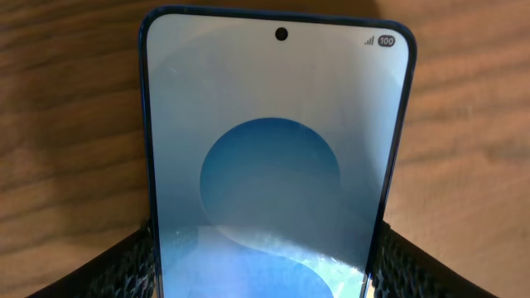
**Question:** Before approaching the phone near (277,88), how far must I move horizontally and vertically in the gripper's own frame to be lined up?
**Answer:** right by 0.004 m and up by 0.053 m

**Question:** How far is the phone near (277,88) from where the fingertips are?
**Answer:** 0.054 m

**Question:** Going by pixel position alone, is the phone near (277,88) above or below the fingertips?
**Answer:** above

